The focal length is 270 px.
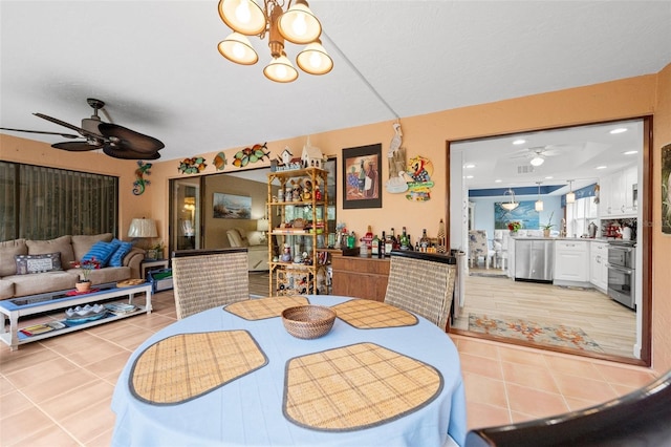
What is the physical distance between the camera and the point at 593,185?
6.56m

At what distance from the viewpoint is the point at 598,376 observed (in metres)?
2.12

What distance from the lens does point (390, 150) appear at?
3182 millimetres

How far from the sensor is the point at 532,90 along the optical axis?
98.5 inches

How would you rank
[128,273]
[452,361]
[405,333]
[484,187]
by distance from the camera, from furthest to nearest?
1. [484,187]
2. [128,273]
3. [405,333]
4. [452,361]

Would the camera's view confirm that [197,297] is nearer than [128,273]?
Yes

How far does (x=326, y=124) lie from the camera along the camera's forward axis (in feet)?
11.1

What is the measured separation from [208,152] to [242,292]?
350cm

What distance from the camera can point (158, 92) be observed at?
2557mm

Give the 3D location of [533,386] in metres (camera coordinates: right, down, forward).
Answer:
(1.42, 1.17, 1.98)

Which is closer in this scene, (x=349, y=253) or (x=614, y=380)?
(x=614, y=380)

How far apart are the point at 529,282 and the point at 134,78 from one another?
675cm

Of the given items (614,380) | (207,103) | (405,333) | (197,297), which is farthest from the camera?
(207,103)

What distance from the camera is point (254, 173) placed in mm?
5941

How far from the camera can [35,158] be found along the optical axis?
155 inches

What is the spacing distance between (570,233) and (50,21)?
10671 millimetres

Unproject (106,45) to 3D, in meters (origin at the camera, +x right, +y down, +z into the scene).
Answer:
(-1.57, -1.22, 1.88)

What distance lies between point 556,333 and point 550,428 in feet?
11.6

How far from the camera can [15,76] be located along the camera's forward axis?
2.26m

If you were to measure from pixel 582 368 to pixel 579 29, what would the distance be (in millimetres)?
2478

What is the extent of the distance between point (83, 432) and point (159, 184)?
4.50m

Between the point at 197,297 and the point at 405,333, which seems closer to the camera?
the point at 405,333

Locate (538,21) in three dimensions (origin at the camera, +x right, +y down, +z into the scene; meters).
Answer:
(1.23, -1.22, 1.66)
